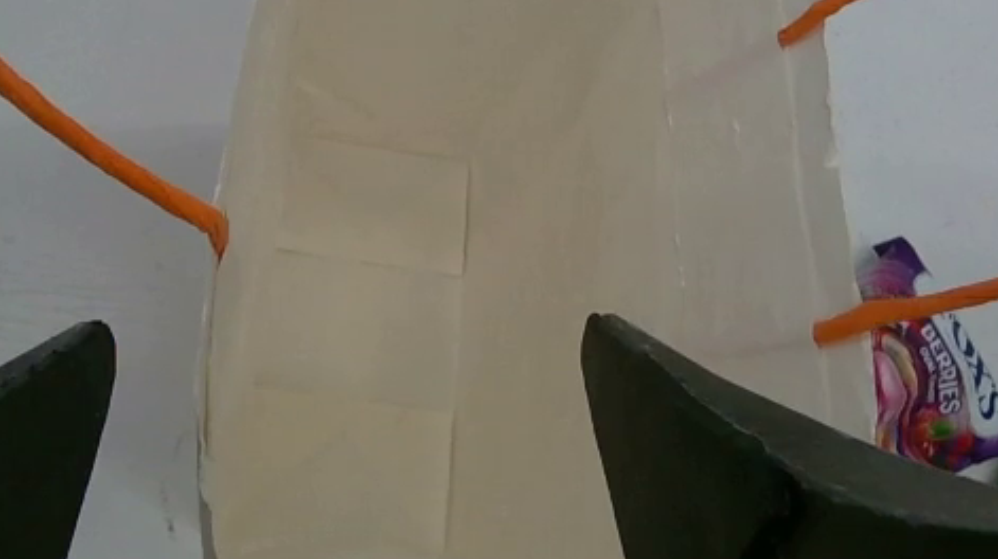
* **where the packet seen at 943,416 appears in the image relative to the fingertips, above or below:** Below.
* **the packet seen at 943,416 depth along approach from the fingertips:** 12.6 centimeters.
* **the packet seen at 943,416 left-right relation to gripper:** Right.
